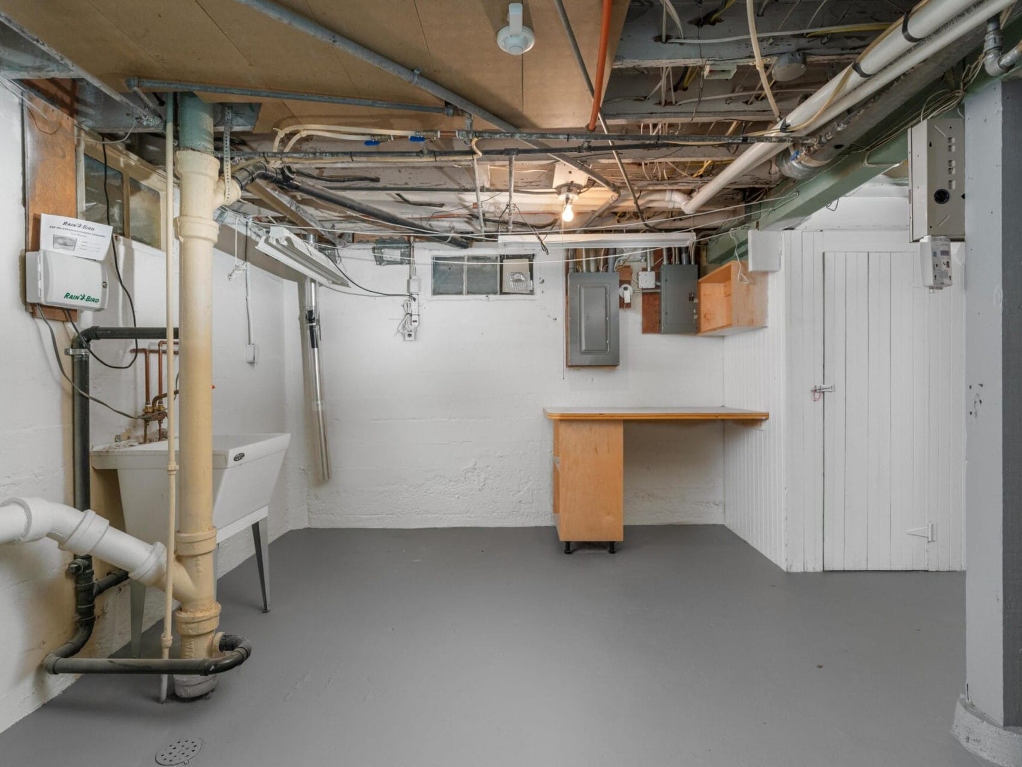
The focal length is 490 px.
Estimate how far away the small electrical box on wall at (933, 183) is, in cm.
150.3
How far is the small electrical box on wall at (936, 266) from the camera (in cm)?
148.7
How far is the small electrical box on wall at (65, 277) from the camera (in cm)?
164.2
